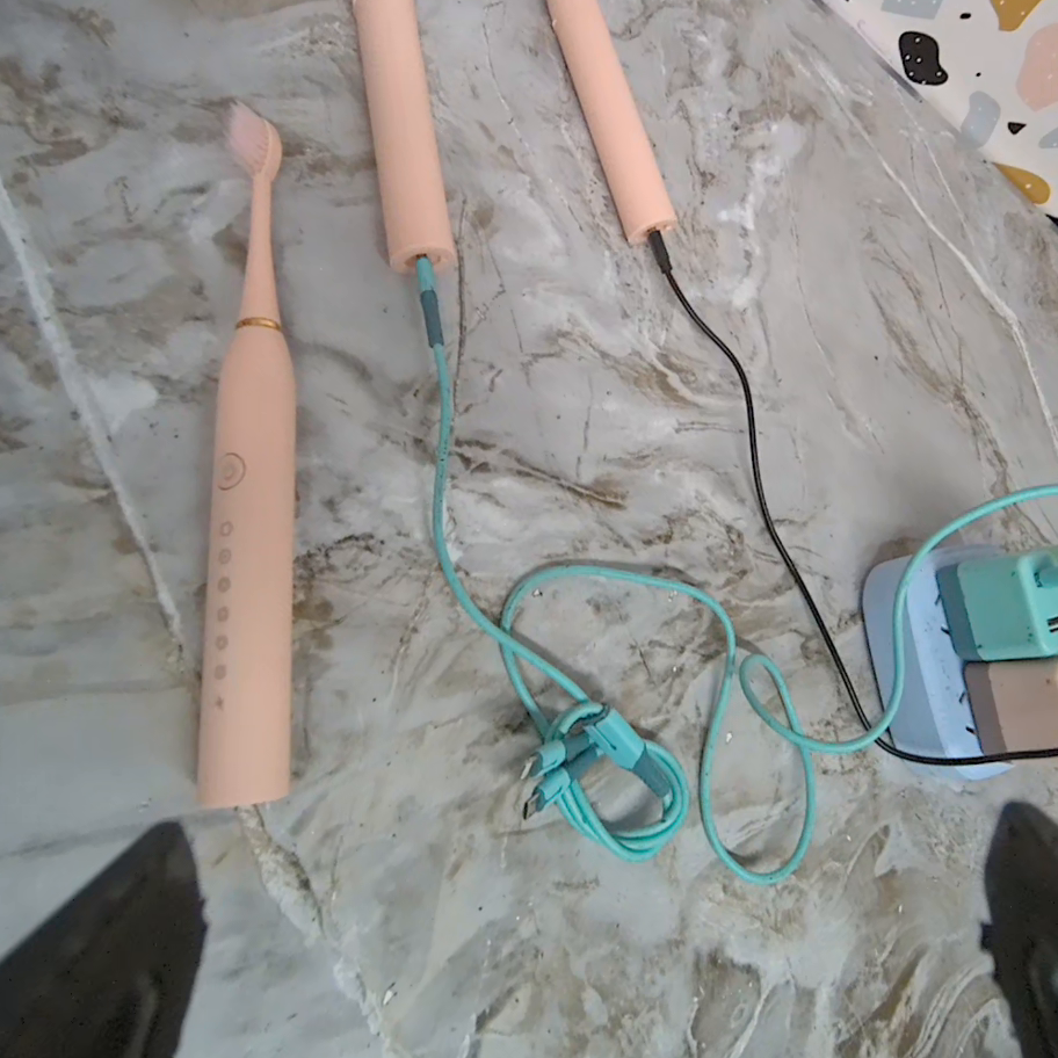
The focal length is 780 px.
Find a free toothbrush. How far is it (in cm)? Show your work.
Location: (249, 505)
Opposite edges: (242, 805), (264, 120)
Span in the image = sqrt((264 - 242)**2 + (805 - 120)**2) = 685 px
Real span ~ 20.4 cm
Distance from the camera = focal length * real span / span in the image = 780 * 20.4 / 685 = 23.2 cm
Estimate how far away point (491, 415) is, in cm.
30.8
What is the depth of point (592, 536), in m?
0.317
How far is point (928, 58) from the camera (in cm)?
57.2
